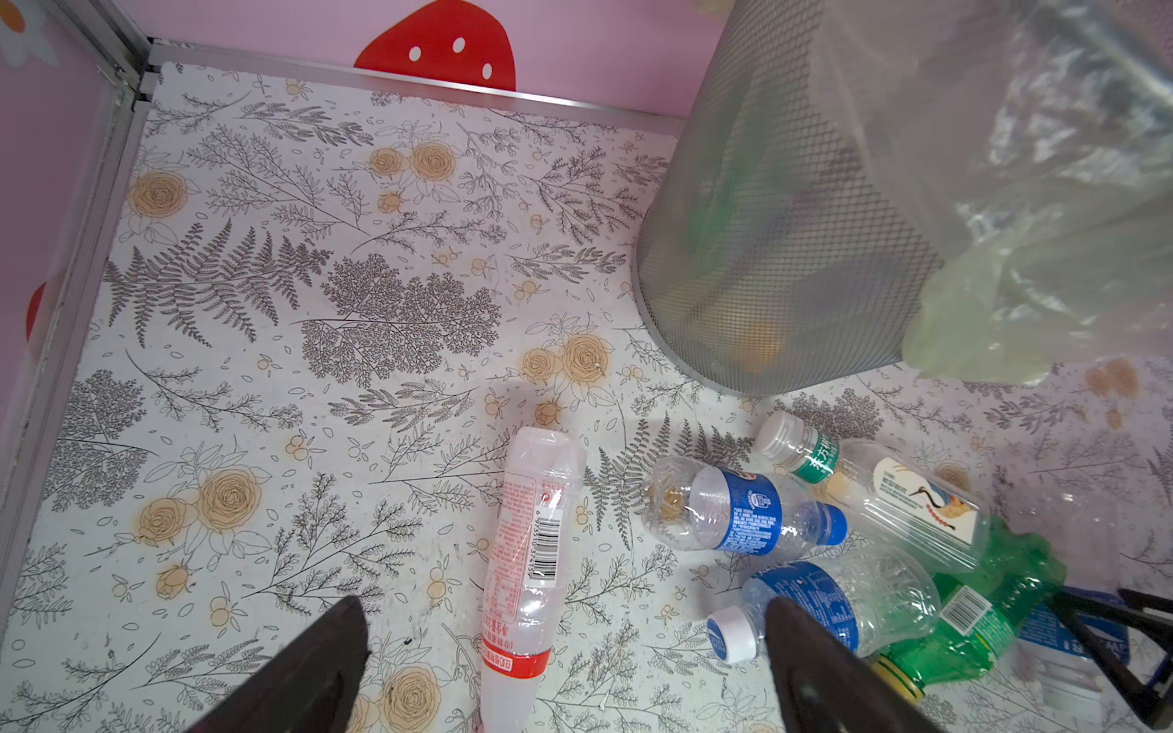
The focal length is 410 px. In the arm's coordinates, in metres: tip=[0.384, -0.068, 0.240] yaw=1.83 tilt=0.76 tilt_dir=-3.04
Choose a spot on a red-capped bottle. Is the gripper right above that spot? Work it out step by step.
Red-capped bottle: at (529, 545)
Spot straight below the gripper: (525, 555)
Error right in the image ≈ 0.003 m
Error up in the image ≈ 0.006 m
Image right, in the arm's axes = (cos(yaw), sin(yaw)) = (cos(1.83), sin(1.83)) = (-0.256, 0.967)
Image up, in the arm's axes = (-sin(yaw), cos(yaw)) = (-0.967, -0.256)
Move = error right · image right + error up · image up = 0.003 · (-0.256, 0.967) + 0.006 · (-0.967, -0.256) = (-0.007, 0.001) m
Goal = tip + move = (0.384, -0.068) + (-0.007, 0.001) = (0.377, -0.067) m
Length of the move = √((-0.007)² + 0.001²) = 0.007 m
Lined up (within 0.02 m)? 0.007 < 0.02, so yes
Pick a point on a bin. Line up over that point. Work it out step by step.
Bin: at (780, 221)
Spot straight below the gripper: (525, 555)
Error right in the image ≈ 0.113 m
Error up in the image ≈ 0.150 m
Image right, in the arm's axes = (cos(yaw), sin(yaw)) = (cos(1.83), sin(1.83)) = (-0.256, 0.967)
Image up, in the arm's axes = (-sin(yaw), cos(yaw)) = (-0.967, -0.256)
Move = error right · image right + error up · image up = 0.113 · (-0.256, 0.967) + 0.150 · (-0.967, -0.256) = (-0.174, 0.071) m
Goal = tip + move = (0.384, -0.068) + (-0.174, 0.071) = (0.210, 0.003) m
Length of the move = √((-0.174)² + 0.071²) = 0.188 m
Lined up before moving (within 0.02 m)? 0.188 ≥ 0.02, so no
